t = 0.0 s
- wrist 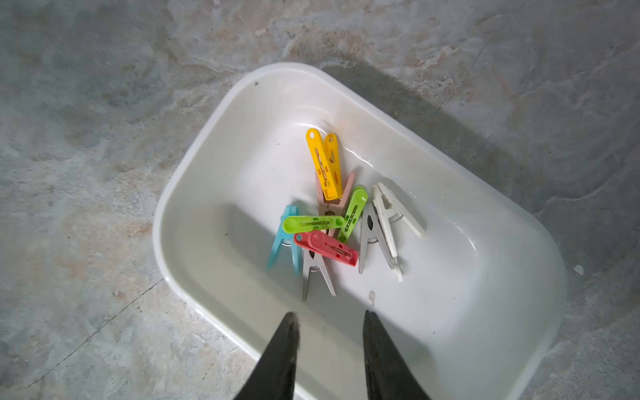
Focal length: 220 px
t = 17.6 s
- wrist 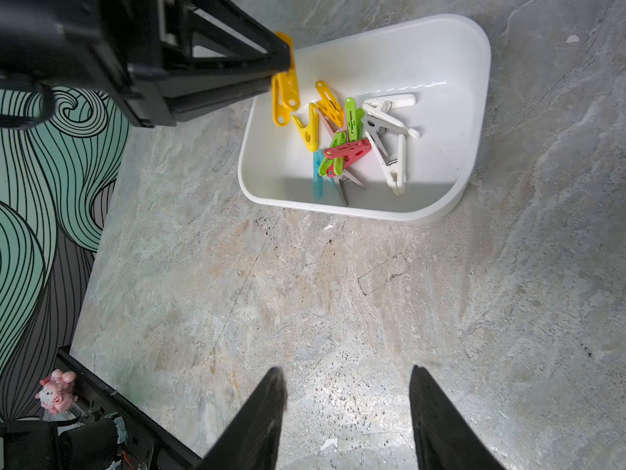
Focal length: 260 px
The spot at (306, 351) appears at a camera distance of 28.8 centimeters.
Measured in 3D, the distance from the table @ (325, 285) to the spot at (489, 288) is 15.8 centimeters.
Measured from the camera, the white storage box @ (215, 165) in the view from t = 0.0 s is 17.1 centimeters away.
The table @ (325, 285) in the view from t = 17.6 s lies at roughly 29.1 centimeters from the camera.
